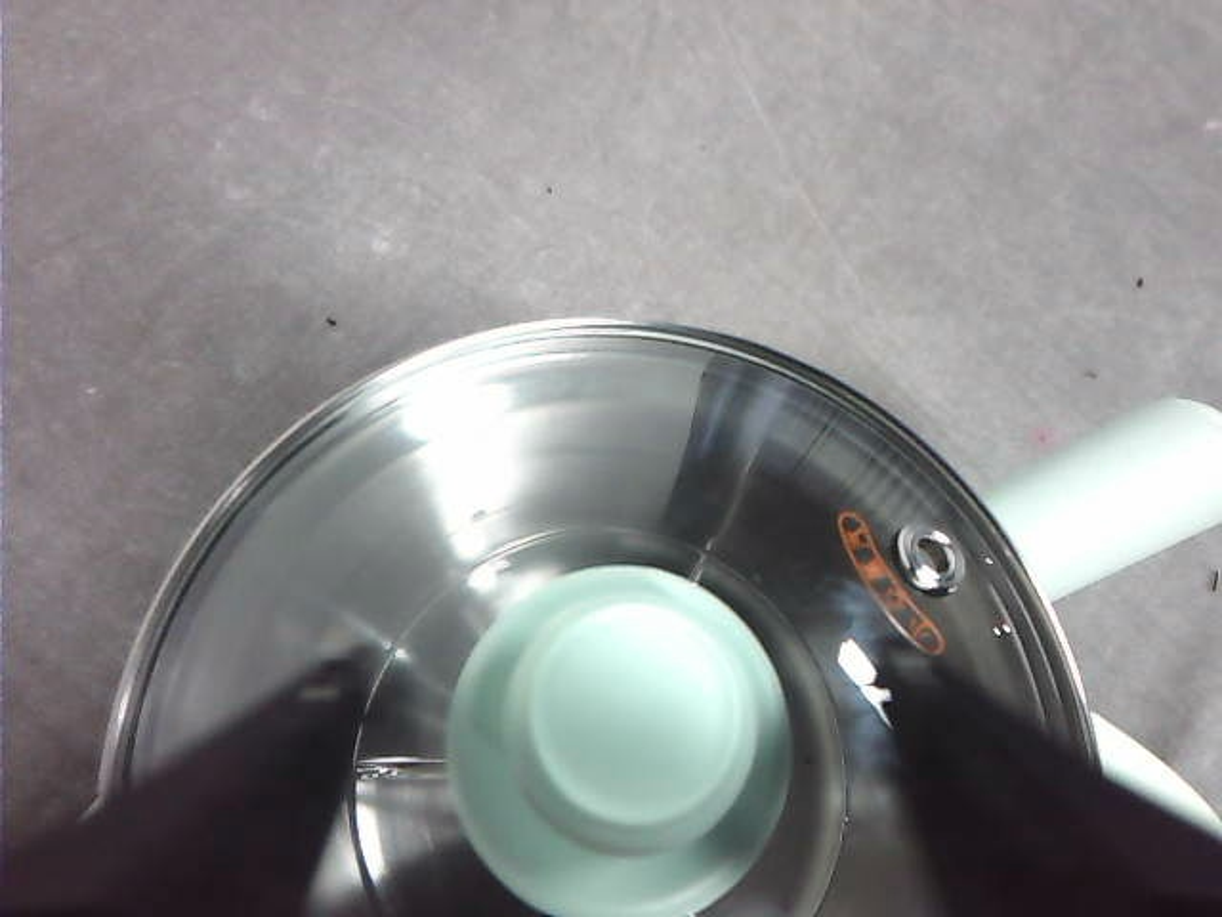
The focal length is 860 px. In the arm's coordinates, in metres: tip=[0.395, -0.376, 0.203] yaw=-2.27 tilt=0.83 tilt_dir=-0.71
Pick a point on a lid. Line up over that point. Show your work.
Lid: at (600, 698)
Where the gripper would land: (632, 667)
Offset right in the picture: about -0.004 m
Offset up in the picture: about -0.007 m
Picture right, in the arm's axes = (cos(yaw), sin(yaw)) = (cos(-2.27), sin(-2.27)) = (-0.644, -0.765)
Picture up, in the arm's axes = (-sin(yaw), cos(yaw)) = (0.765, -0.644)
Move = offset right * picture right + offset up * picture up = -0.004 * (-0.644, -0.765) + (-0.007) * (0.765, -0.644) = (-0.003, 0.008) m
Goal = tip + move = (0.395, -0.376) + (-0.003, 0.008) = (0.392, -0.368) m
Distance to move = sqrt((-0.003)^2 + 0.008^2) = 0.009 m
Lined up before moving (within 0.02 m)? 0.009 < 0.02, so yes
